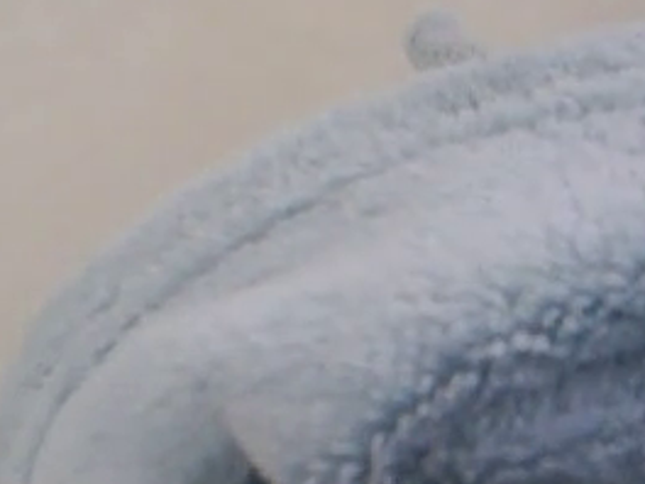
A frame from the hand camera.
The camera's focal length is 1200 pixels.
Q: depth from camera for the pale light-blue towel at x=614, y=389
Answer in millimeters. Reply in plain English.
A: From the lens, the pale light-blue towel at x=614, y=389 is about 112 millimeters away.
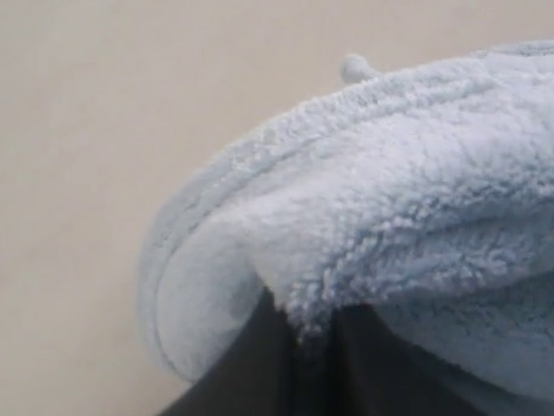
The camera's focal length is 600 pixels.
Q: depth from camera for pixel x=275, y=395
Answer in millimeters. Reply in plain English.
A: From the lens, pixel x=275, y=395 is about 76 millimeters away.
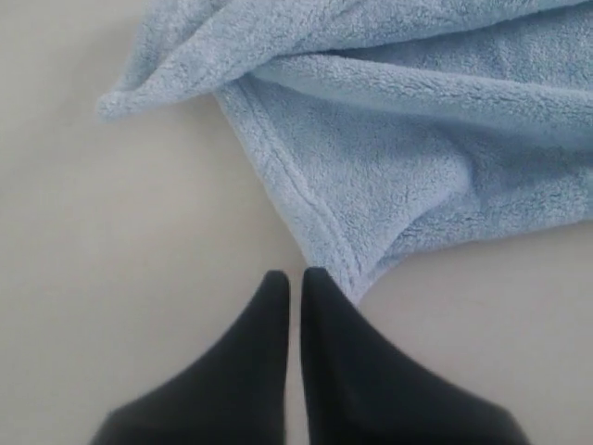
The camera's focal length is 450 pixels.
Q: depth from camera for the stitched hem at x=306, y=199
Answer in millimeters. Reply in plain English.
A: From the lens, the stitched hem at x=306, y=199 is about 256 millimeters away.
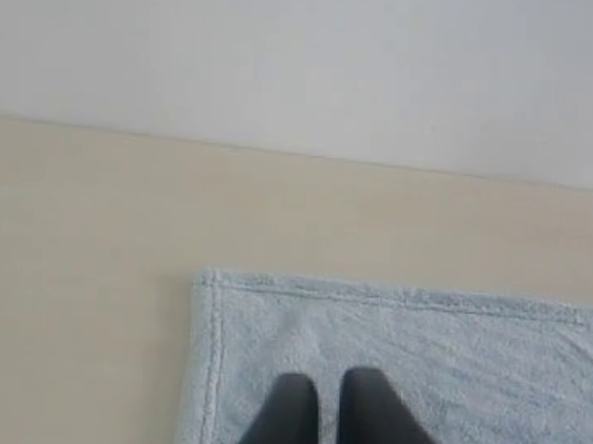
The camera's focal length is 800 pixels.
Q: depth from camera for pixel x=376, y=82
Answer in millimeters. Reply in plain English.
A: From the lens, pixel x=376, y=82 is about 752 millimeters away.
